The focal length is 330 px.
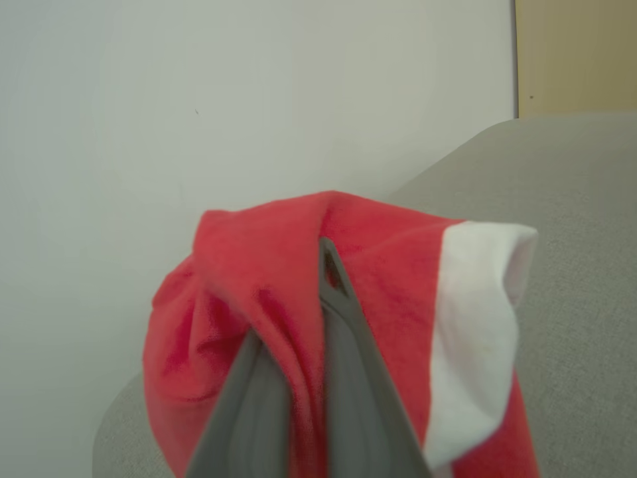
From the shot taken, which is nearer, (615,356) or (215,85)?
(615,356)

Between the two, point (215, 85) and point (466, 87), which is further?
point (466, 87)

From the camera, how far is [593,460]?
0.199 m

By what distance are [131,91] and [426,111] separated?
2.435 feet

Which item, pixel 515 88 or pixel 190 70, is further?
pixel 515 88

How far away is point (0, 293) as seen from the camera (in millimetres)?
426

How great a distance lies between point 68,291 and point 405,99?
834 mm

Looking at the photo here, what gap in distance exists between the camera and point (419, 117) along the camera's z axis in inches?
35.45

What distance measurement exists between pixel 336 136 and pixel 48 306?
0.627 meters

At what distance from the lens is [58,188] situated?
1.429 ft

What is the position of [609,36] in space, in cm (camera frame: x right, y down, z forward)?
(83.4, -57.9, 95.0)

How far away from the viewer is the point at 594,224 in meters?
0.366

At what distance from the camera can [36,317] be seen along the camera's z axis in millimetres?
465

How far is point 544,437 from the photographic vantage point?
0.216 metres

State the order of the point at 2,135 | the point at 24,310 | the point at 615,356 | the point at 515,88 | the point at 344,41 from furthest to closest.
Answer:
the point at 515,88
the point at 344,41
the point at 24,310
the point at 2,135
the point at 615,356

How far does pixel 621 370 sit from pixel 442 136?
2.866 feet

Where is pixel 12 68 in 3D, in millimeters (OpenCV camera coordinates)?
(-378, -213, 361)

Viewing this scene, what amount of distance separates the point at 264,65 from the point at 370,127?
1.029ft

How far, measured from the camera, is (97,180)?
0.467m

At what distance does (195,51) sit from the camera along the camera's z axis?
1.621 feet

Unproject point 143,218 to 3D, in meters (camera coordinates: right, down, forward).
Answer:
(-0.295, -0.035, 0.531)

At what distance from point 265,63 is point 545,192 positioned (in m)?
0.479

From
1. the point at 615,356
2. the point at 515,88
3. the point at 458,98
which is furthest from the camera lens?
the point at 515,88
